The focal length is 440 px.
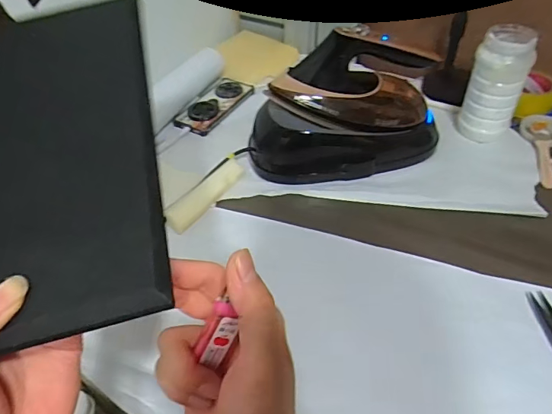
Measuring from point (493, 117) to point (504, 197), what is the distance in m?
0.142

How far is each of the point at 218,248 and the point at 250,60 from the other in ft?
1.734

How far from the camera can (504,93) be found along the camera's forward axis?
667 mm

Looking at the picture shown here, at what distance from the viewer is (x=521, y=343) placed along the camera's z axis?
0.488m

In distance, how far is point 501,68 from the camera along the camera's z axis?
650mm

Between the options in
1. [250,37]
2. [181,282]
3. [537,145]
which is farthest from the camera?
[250,37]

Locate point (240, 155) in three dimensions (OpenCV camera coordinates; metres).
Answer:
(-0.057, -0.084, 0.720)

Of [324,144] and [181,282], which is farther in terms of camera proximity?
[324,144]

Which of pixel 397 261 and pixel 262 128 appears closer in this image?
pixel 397 261

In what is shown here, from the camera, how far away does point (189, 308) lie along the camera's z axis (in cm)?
26.0

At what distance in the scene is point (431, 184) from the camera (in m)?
0.675

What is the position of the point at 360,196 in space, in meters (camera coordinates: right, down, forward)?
(0.130, -0.016, 0.677)

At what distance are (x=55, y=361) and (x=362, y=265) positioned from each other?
1.331ft

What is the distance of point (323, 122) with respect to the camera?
0.650 meters

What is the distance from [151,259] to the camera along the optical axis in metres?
0.221

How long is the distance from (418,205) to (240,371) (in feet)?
1.660

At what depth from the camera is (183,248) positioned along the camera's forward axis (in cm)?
60.5

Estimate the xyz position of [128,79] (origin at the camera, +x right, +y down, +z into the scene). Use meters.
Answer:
(-0.102, -0.088, 0.304)

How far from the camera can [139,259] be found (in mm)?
221

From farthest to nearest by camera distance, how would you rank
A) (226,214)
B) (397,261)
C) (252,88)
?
1. (252,88)
2. (226,214)
3. (397,261)

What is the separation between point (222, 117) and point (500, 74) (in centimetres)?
45.9

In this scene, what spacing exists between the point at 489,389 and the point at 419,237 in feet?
0.788

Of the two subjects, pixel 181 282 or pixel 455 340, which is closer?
pixel 181 282
